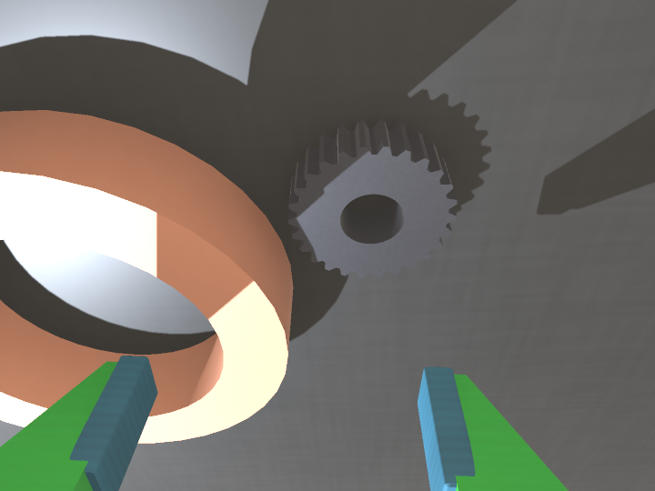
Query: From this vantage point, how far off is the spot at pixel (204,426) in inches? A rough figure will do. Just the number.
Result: 6
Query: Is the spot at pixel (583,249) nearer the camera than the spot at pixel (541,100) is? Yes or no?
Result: no
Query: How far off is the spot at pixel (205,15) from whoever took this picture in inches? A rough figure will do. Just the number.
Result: 4
